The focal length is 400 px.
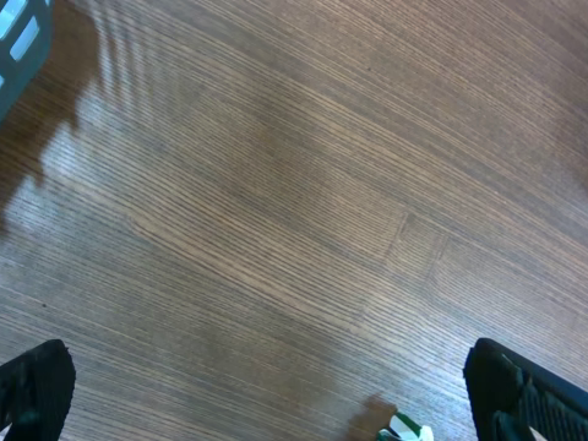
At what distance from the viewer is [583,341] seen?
1.050 ft

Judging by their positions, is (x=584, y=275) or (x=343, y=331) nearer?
(x=343, y=331)

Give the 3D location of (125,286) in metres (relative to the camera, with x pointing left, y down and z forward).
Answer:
(0.100, 0.039, 0.231)

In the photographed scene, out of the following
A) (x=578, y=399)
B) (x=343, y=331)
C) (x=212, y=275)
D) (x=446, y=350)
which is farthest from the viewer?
(x=446, y=350)

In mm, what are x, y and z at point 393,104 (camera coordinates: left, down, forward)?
(-70, -82, 286)

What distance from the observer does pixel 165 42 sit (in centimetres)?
24.5

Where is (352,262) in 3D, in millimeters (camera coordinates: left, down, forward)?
(-39, 29, 271)

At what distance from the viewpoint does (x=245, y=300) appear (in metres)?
0.250

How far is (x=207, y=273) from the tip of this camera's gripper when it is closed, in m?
0.157

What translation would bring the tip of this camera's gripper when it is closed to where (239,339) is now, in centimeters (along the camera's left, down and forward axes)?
(2.8, 4.1, 15.3)

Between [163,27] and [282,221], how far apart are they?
5.64 inches

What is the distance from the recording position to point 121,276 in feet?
0.758

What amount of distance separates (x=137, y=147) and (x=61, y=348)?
0.171m

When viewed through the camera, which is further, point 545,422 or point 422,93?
point 422,93

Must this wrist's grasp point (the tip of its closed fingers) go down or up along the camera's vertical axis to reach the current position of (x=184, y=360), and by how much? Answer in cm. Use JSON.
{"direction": "down", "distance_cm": 5.1}

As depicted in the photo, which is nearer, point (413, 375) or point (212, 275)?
point (212, 275)

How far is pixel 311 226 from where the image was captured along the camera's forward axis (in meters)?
0.264

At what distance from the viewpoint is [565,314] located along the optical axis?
0.317 meters

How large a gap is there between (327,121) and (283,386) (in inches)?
6.95

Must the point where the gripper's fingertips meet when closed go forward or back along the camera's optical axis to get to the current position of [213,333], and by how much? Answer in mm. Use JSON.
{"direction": "forward", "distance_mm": 149}

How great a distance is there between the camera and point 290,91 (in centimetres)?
26.5

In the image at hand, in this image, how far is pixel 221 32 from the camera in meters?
0.255

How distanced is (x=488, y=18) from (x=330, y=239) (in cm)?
21.4

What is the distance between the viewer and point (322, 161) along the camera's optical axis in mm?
269

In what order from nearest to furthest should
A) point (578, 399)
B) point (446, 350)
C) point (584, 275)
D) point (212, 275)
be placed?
point (578, 399) → point (212, 275) → point (446, 350) → point (584, 275)

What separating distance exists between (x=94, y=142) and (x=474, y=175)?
262 millimetres

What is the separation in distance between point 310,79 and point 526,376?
0.232 metres
